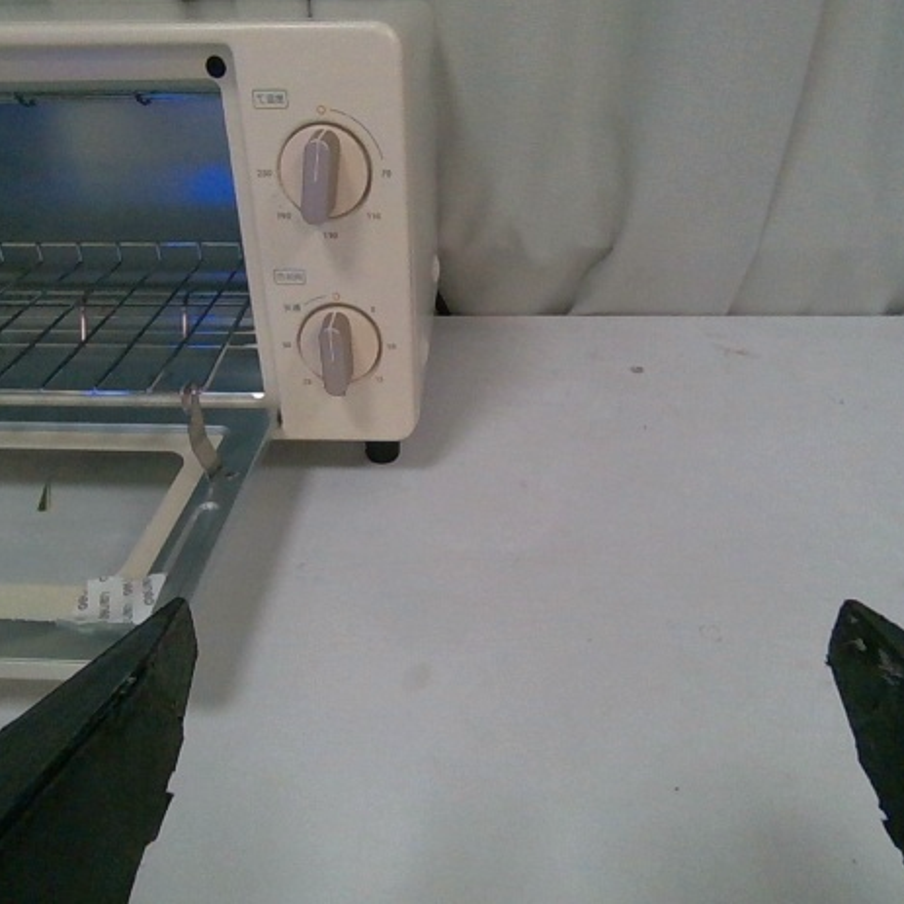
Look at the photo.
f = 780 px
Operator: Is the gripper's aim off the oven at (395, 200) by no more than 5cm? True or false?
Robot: True.
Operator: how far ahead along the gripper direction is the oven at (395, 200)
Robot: 23.6cm.
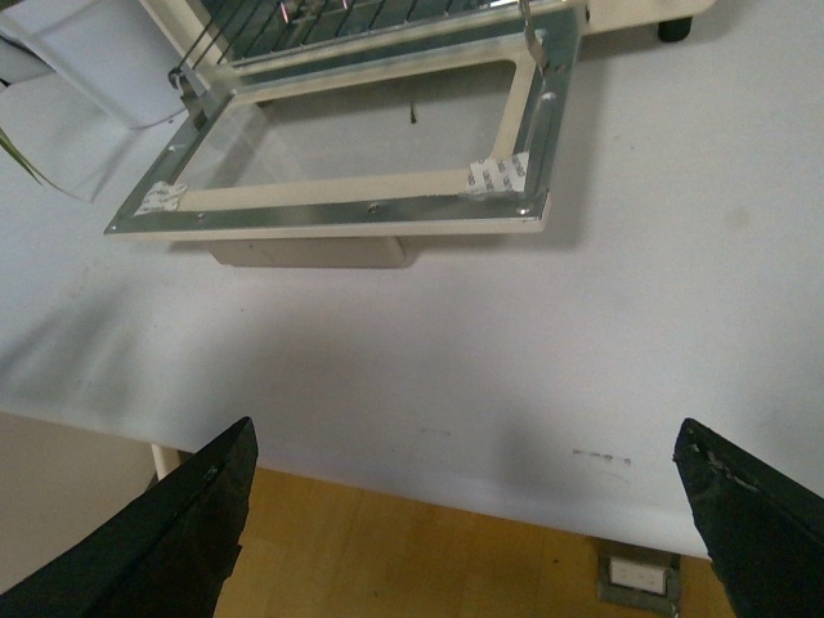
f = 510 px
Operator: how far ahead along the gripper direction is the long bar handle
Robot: 19.3cm.
